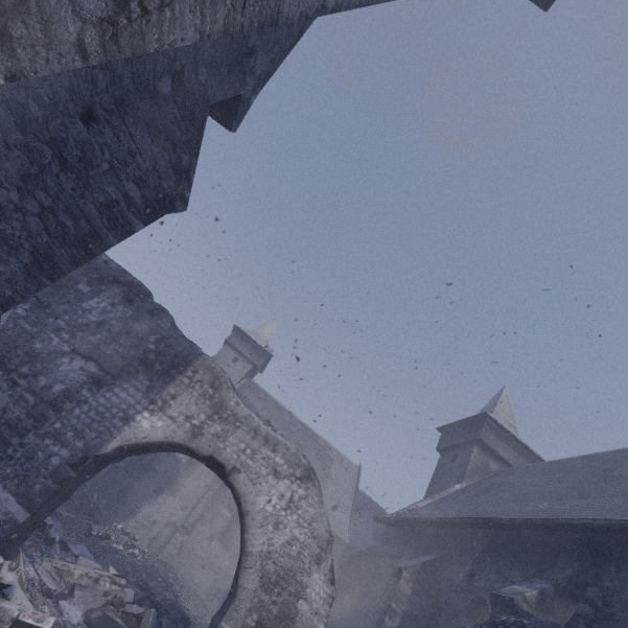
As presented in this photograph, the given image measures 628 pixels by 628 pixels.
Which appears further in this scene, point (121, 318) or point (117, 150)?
point (121, 318)

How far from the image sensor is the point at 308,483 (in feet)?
18.3

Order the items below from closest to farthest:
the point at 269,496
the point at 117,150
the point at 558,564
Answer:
1. the point at 117,150
2. the point at 269,496
3. the point at 558,564

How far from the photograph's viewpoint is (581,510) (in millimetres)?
8866

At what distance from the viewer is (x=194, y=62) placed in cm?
459

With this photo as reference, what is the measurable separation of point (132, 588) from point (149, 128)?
9255mm

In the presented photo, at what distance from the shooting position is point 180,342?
251 inches

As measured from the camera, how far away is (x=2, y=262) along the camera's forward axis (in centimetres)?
345

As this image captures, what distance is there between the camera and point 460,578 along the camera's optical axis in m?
10.2

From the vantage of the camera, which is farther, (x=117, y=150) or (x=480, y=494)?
(x=480, y=494)

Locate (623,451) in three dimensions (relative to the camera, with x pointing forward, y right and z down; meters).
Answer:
(12.95, 11.75, 5.25)

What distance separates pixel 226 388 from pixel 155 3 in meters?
5.59

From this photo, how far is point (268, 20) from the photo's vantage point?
1.86m

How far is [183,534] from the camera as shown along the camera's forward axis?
18279 millimetres

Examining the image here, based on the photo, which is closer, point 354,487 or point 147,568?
point 147,568

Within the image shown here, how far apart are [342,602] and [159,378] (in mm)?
13710

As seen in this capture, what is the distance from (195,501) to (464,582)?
52.8 ft

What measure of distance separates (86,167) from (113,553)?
12170 millimetres

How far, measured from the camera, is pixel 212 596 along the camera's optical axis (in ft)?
60.8

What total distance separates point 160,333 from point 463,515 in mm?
12320

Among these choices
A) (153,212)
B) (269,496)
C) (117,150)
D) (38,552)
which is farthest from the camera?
(38,552)

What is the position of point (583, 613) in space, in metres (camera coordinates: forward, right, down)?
(7.03, 5.55, 6.19)

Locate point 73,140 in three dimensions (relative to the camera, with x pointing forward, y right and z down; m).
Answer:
(3.76, -2.75, -1.98)
